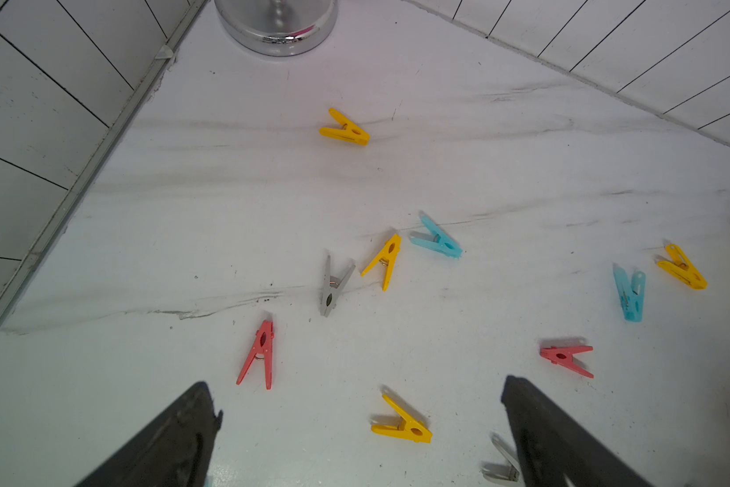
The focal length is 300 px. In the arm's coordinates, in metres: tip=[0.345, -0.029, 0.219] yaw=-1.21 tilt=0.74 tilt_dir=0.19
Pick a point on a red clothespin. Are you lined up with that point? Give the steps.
Red clothespin: at (262, 346)
Where the gripper would land if lowered straight down: (316, 333)
Offset right in the image ≈ -0.050 m
Offset up in the image ≈ -0.009 m
Image right, in the arm's axes = (cos(yaw), sin(yaw)) = (cos(-1.21), sin(-1.21)) = (0.353, -0.936)
Image up, in the arm's axes = (-sin(yaw), cos(yaw)) = (0.936, 0.353)
Move = offset right × image right + offset up × image up = -0.050 × (0.353, -0.936) + (-0.009) × (0.936, 0.353) = (-0.026, 0.044) m
Goal = tip + move = (0.345, -0.029) + (-0.026, 0.044) = (0.319, 0.015) m
Distance to move = √((-0.026)² + 0.044²) = 0.051 m
Lined up (within 0.02 m)? 0.051 ≥ 0.02, so no
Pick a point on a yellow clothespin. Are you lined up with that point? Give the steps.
Yellow clothespin: at (386, 258)
Where the gripper would land if lowered straight down: (316, 333)
Offset right in the image ≈ 0.070 m
Offset up in the image ≈ 0.070 m
Image right, in the arm's axes = (cos(yaw), sin(yaw)) = (cos(-1.21), sin(-1.21)) = (0.353, -0.936)
Image up, in the arm's axes = (-sin(yaw), cos(yaw)) = (0.936, 0.353)
Move = offset right × image right + offset up × image up = 0.070 × (0.353, -0.936) + 0.070 × (0.936, 0.353) = (0.090, -0.041) m
Goal = tip + move = (0.345, -0.029) + (0.090, -0.041) = (0.435, -0.070) m
Distance to move = √(0.090² + (-0.041)²) = 0.099 m
Lined up (within 0.02 m)? 0.099 ≥ 0.02, so no
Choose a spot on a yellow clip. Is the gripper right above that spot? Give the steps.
Yellow clip: at (350, 134)
Where the gripper would land if lowered straight down: (316, 333)
Offset right in the image ≈ 0.033 m
Offset up in the image ≈ 0.200 m
Image right, in the arm's axes = (cos(yaw), sin(yaw)) = (cos(-1.21), sin(-1.21)) = (0.353, -0.936)
Image up, in the arm's axes = (-sin(yaw), cos(yaw)) = (0.936, 0.353)
Move = offset right × image right + offset up × image up = 0.033 × (0.353, -0.936) + 0.200 × (0.936, 0.353) = (0.199, 0.040) m
Goal = tip + move = (0.345, -0.029) + (0.199, 0.040) = (0.544, 0.011) m
Distance to move = √(0.199² + 0.040²) = 0.203 m
Lined up (within 0.02 m)? 0.203 ≥ 0.02, so no
